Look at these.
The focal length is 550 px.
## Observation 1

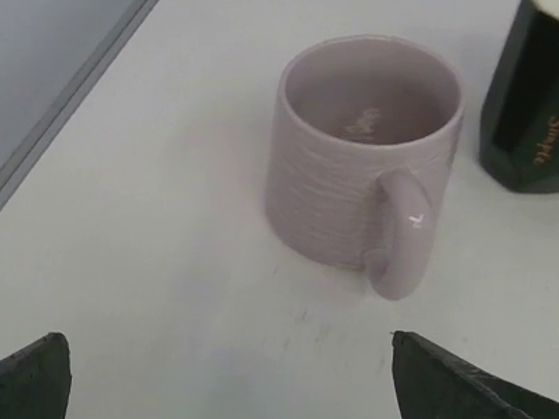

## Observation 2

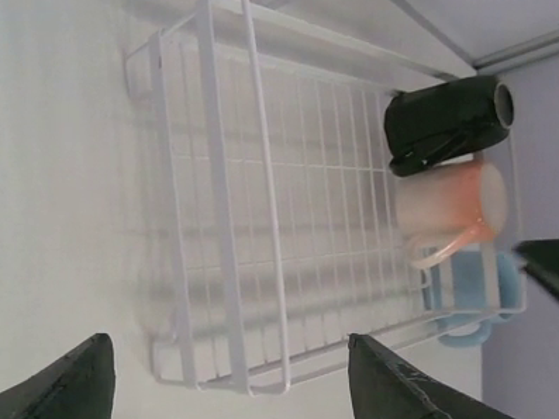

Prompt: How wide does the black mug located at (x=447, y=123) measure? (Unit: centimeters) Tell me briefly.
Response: Around 7.4 centimeters, I'd say.

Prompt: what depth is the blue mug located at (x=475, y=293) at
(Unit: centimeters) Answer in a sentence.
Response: The camera is 64.1 centimeters from the blue mug located at (x=475, y=293).

